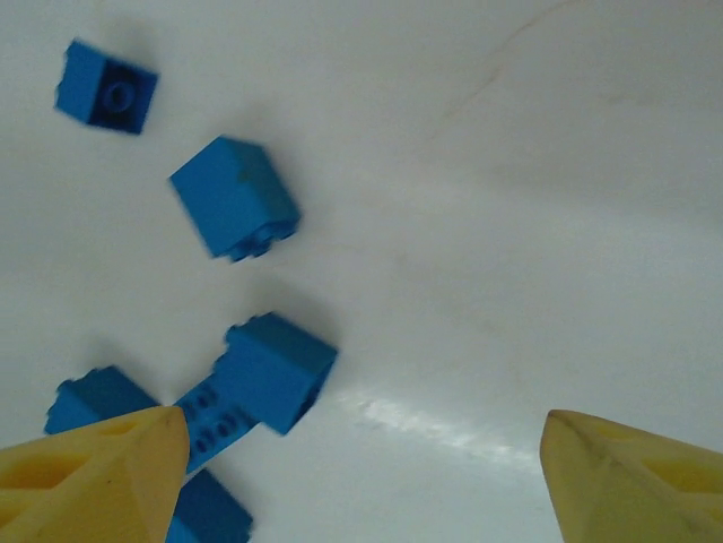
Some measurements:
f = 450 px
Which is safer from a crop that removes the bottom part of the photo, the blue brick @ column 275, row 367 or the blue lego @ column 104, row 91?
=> the blue lego
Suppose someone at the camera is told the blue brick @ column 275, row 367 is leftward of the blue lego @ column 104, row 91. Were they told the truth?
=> no
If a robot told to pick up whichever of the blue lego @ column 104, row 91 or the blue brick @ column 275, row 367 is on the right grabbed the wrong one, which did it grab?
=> the blue lego
